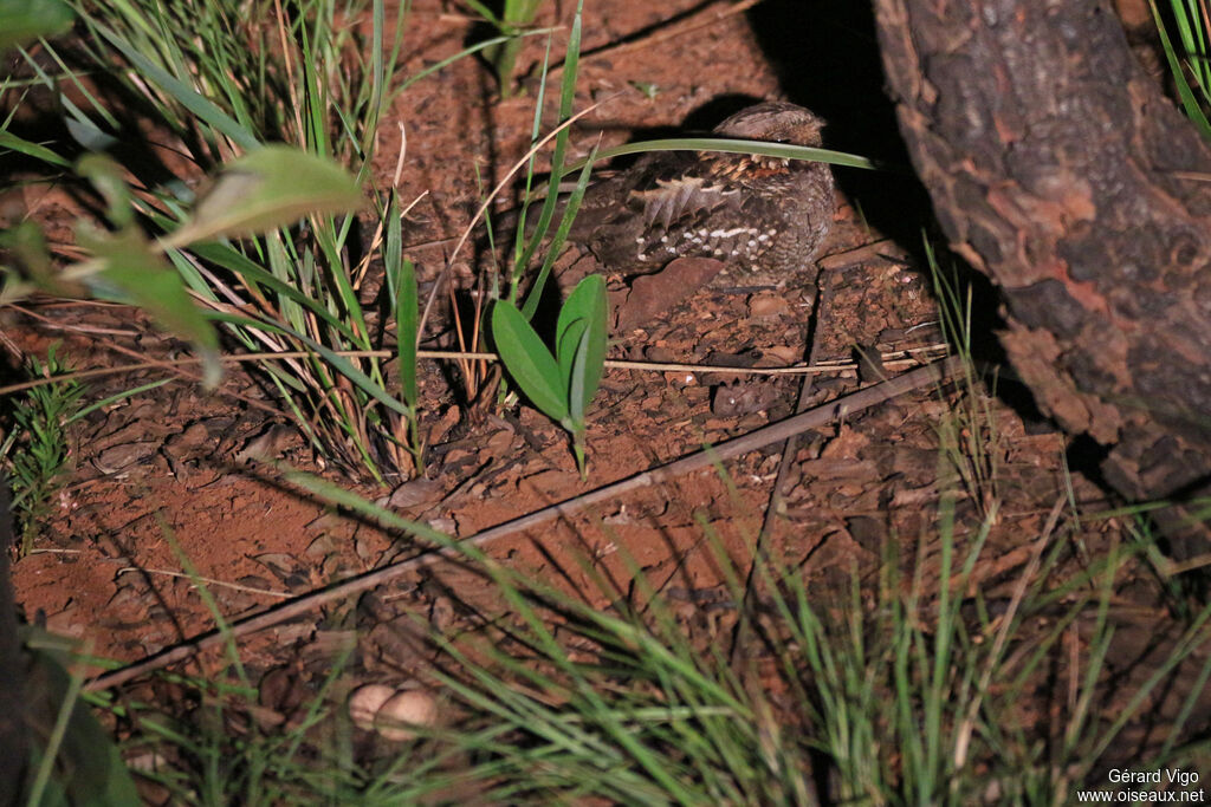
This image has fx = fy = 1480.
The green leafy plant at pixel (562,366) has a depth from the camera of 37.6 in.
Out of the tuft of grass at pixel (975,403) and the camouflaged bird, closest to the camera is the tuft of grass.
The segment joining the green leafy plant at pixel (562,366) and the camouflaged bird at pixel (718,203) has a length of 12.5 in.
